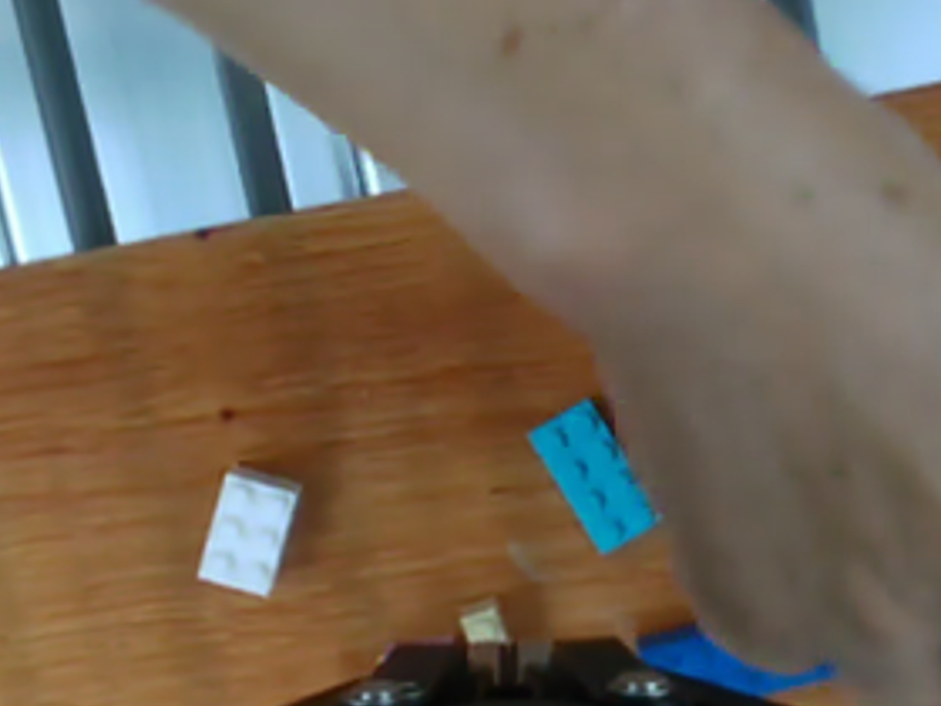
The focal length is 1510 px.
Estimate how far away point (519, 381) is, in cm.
33.9
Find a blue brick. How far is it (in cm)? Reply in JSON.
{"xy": [579, 445], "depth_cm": 33.7}
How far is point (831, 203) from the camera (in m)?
0.221
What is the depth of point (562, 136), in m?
0.216
